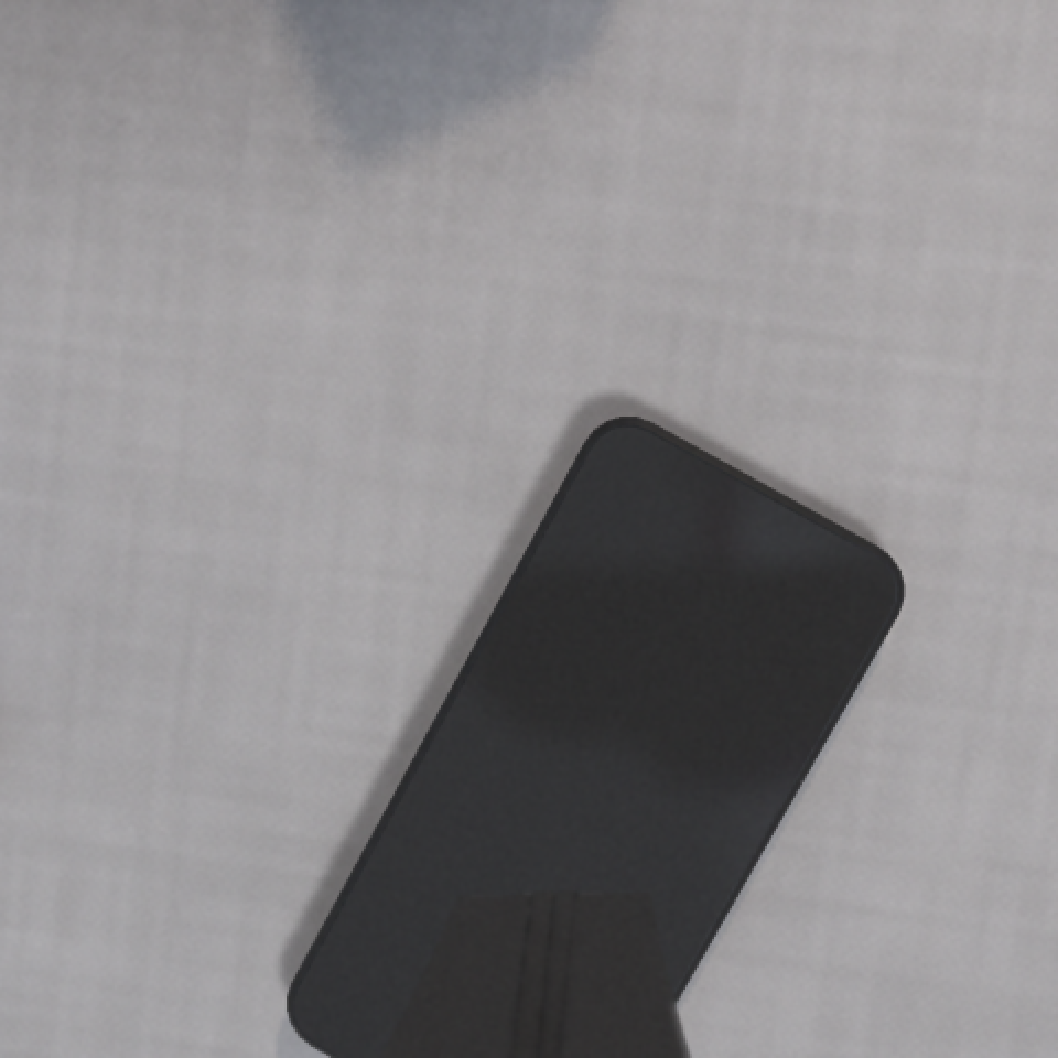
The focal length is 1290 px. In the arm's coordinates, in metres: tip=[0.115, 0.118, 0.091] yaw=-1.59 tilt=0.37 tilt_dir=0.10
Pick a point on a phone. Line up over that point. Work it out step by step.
Phone: pixel (613, 721)
Where the gripper would land: (647, 662)
Offset right in the image ≈ -0.007 m
Offset up in the image ≈ -0.011 m
Image right, in the arm's axes = (cos(yaw), sin(yaw)) = (cos(-1.59), sin(-1.59)) = (-0.019, -1.000)
Image up, in the arm's axes = (-sin(yaw), cos(yaw)) = (1.000, -0.019)
Move = offset right × image right + offset up × image up = -0.007 × (-0.019, -1.000) + (-0.011) × (1.000, -0.019) = (-0.011, 0.007) m
Goal = tip + move = (0.115, 0.118) + (-0.011, 0.007) = (0.104, 0.125) m
Distance to move = √((-0.011)² + 0.007²) = 0.013 m
Already lined up (within 0.02 m)? 0.013 < 0.02, so yes
